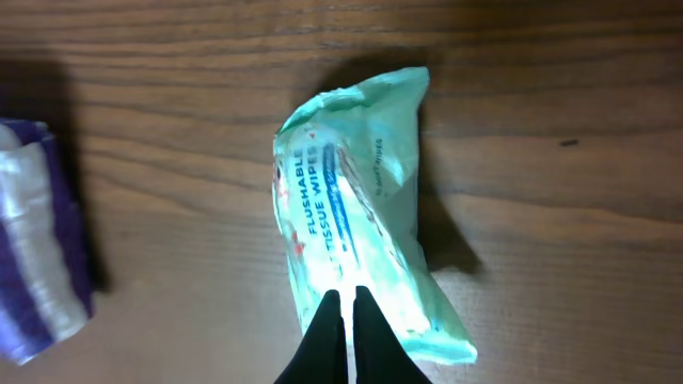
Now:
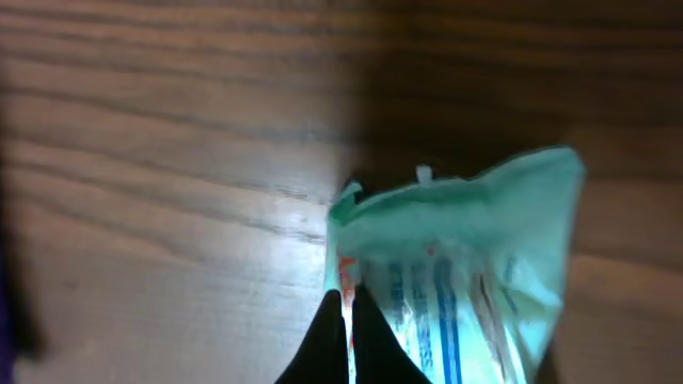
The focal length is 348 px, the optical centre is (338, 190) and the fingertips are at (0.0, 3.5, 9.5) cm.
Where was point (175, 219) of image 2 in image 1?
[187, 183]
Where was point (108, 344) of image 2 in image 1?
[151, 277]
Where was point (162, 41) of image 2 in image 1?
[169, 64]
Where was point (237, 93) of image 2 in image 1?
[216, 94]
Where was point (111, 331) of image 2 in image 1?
[152, 267]
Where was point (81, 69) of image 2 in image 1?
[124, 86]
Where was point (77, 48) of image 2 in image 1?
[120, 73]
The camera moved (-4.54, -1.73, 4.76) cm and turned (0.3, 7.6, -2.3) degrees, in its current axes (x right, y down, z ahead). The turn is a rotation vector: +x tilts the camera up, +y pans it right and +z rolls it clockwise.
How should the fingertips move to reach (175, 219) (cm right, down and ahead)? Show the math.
In image 1: (187, 183)
Lens distortion: small
With the camera's turn undone = (187, 183) rotated by (-0.3, -7.6, 2.3) degrees = (129, 177)
Shift in x = 129 - 175 = -46 px
Pixels from centre = 129 - 338 = -209 px
Depth = (focal length * move right - pixels from centre * move ahead) / shift = (348 * (-4.54) - (-209) * 4.76) / (-46) = (-1579.92 - (-994.84)) / (-46) = -585.08 / (-46) = 12.7 cm
Right of the camera = (x - centre x) * depth / focal length = (175 - 338) * 12.7 / 348 = -5.9 cm
Down from the camera = (y - centre y) * depth / focal length = (219 - 190) * 12.7 / 348 = 1.1 cm
From the fingertips = (right, down, depth) - fingertips = (-5.9, 1.1, 12.7) - (0.0, 3.5, 9.5) = (-5.9, -2.4, 3.2) cm
Between the fingers? no
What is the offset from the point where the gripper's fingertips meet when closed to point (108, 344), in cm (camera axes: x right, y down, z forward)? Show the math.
In image 1: (151, 277)
Lens distortion: small
With the camera's turn undone = (151, 277) rotated by (-0.3, -7.6, 2.3) degrees = (82, 277)
Shift in y = 277 - 344 = -67 px
Pixels from centre = 277 - 190 = 87 px
Depth = (focal length * move down - pixels from centre * move ahead) / shift = (348 * (-1.73) - 87 * 4.76) / (-67) = (-602.04 - 414.12) / (-67) = -1016.16 / (-67) = 15.2 cm
Right of the camera ~ -10.2 cm
Down from the camera ~ 6.8 cm
From the fingertips = (right, down, depth) - fingertips = (-10.2, 6.8, 15.2) - (0.0, 3.5, 9.5) = (-10.2, 3.3, 5.7) cm
Between the fingers? no
